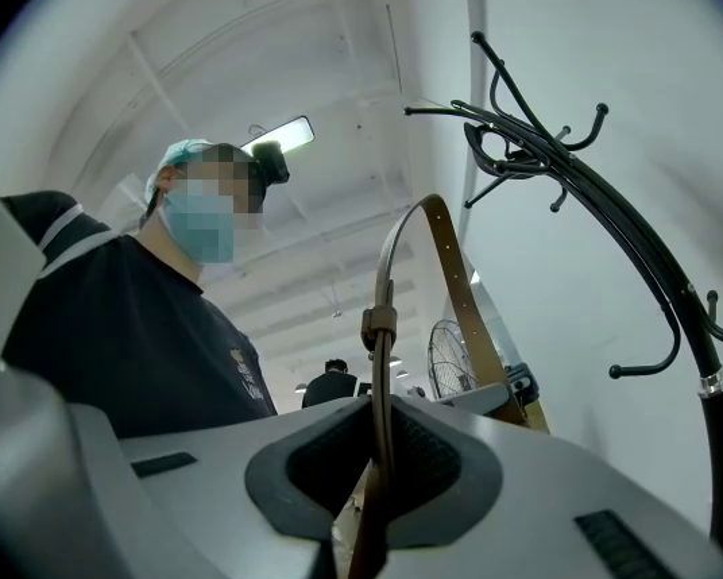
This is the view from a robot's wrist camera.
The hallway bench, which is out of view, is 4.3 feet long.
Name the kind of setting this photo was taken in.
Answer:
An indoor room with white walls
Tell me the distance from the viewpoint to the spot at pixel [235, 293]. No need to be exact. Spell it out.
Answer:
Three hundred fifty-six centimetres.
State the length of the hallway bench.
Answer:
The hallway bench is 4.3 feet long.
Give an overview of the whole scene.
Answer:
A brown strap with holes is held in the gripper in the foreground, with a black coat rack to the right. On the left is a person in a dark shirt and a face mask with a device on their head. Another person and a round wire-caged fan are in the background of the white room.
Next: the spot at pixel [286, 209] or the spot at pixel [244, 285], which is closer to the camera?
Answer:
The spot at pixel [286, 209].
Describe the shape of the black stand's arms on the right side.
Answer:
They are thin, curved arms with small round knobs at their ends.
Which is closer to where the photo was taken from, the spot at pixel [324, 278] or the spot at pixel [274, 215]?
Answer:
The spot at pixel [274, 215].
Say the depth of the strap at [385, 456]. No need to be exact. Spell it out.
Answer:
Eight centimetres.
